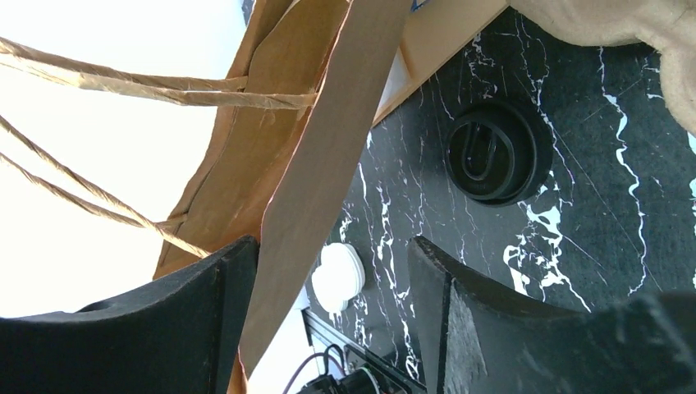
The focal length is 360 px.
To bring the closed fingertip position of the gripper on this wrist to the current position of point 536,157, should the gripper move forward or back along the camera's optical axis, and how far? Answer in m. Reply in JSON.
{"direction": "forward", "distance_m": 0.105}

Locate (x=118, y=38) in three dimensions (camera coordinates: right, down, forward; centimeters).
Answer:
(-44.9, -31.5, 68.6)

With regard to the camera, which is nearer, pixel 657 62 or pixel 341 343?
pixel 657 62

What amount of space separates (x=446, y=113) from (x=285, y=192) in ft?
0.790

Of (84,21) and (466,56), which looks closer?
(466,56)

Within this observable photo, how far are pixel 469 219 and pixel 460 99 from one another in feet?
0.375

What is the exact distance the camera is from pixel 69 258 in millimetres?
647

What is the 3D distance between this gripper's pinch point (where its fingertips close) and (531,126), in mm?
191

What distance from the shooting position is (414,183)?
0.407m

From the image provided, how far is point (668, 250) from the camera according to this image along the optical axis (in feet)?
0.704

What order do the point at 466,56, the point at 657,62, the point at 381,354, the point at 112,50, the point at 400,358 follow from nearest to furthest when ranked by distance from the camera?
1. the point at 657,62
2. the point at 466,56
3. the point at 400,358
4. the point at 381,354
5. the point at 112,50

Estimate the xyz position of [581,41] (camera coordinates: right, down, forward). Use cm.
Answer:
(11.3, -7.8, 17.1)

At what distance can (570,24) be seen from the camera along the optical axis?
0.173 meters

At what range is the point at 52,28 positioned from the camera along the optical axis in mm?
639

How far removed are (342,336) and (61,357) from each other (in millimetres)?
693

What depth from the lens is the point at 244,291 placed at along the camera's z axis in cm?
13.3

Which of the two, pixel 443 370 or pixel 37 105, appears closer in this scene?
pixel 443 370

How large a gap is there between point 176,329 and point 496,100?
273mm

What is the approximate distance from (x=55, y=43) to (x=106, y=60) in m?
0.079

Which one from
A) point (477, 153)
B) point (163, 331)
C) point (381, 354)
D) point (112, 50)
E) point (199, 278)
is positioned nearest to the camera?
point (163, 331)

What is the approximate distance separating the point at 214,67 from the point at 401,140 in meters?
0.550

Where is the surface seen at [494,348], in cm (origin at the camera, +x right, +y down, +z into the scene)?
(2.7, 2.7, 6.5)

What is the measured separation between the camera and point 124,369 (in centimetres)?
6.0

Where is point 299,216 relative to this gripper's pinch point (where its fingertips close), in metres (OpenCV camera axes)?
(-0.016, -0.010, 0.023)

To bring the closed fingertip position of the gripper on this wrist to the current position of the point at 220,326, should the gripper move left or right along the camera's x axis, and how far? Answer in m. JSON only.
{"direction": "left", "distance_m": 0.031}

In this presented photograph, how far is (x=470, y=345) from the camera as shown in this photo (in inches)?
3.03

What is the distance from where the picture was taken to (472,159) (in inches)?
11.49
